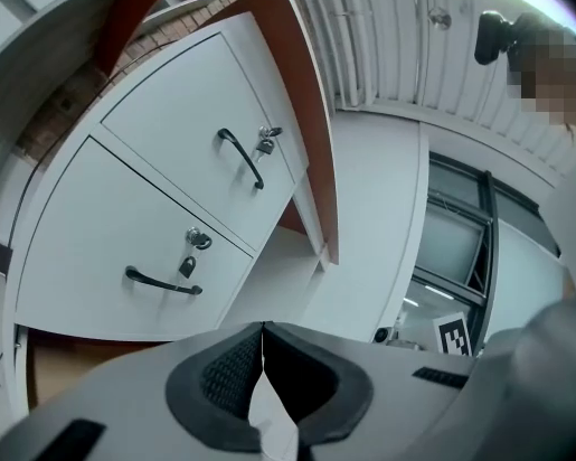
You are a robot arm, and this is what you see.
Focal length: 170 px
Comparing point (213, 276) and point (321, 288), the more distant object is point (321, 288).
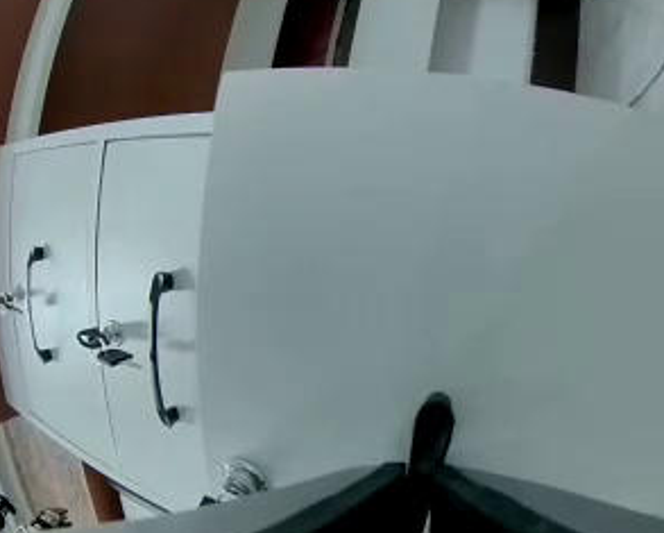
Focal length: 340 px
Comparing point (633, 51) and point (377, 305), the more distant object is point (633, 51).
